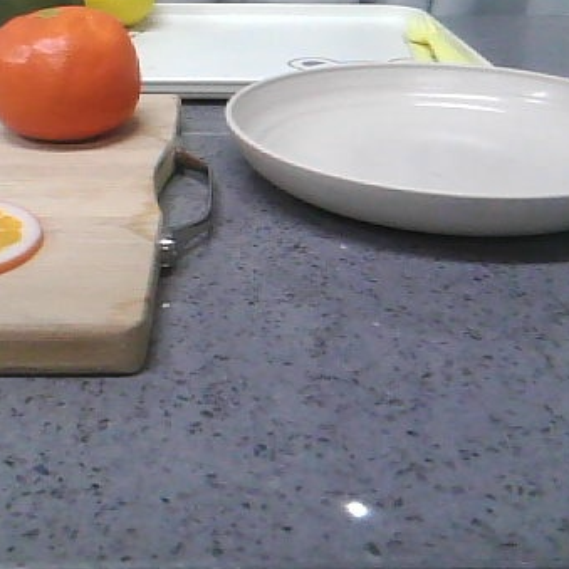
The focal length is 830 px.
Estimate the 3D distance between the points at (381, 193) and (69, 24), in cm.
15.6
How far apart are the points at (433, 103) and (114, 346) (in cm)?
28.7
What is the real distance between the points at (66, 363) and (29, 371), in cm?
1.1
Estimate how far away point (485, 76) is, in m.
0.450
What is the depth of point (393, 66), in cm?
45.9
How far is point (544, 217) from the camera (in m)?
0.292
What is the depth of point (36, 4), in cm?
57.5
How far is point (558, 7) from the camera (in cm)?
80.6
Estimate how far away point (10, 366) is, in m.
0.233
